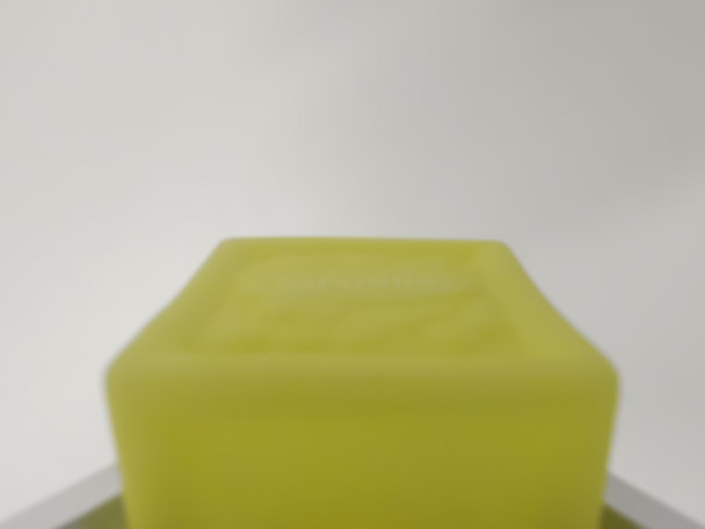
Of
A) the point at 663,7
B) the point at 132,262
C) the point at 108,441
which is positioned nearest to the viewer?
the point at 663,7

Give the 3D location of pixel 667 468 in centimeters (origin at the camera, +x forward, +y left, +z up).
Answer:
(39.6, -21.4, -13.8)

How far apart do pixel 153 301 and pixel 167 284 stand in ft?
0.049

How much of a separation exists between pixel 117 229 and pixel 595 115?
293mm

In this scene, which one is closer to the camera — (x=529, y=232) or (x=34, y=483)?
(x=529, y=232)

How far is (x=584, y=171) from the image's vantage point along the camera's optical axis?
0.348 meters

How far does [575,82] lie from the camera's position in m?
0.334

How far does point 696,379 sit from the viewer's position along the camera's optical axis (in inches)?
15.00

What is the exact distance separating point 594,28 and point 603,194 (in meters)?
0.094

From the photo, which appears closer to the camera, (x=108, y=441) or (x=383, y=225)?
(x=383, y=225)

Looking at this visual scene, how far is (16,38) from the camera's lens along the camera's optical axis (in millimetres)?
339

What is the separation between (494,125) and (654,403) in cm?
21.3

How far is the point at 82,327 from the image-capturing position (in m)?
0.387

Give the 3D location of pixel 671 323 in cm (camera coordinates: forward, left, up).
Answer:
(37.2, -20.4, -3.7)

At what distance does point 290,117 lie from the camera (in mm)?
345

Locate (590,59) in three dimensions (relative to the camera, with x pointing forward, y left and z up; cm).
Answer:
(32.9, -13.3, 11.5)

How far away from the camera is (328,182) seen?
354 mm

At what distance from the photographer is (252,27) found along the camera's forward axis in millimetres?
332

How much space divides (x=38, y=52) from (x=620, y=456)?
1.450 feet

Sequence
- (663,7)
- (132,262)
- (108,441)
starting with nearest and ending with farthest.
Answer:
(663,7)
(132,262)
(108,441)

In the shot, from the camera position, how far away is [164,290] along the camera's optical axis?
0.378 m

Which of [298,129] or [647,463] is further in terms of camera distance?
[647,463]

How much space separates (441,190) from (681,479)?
260 mm
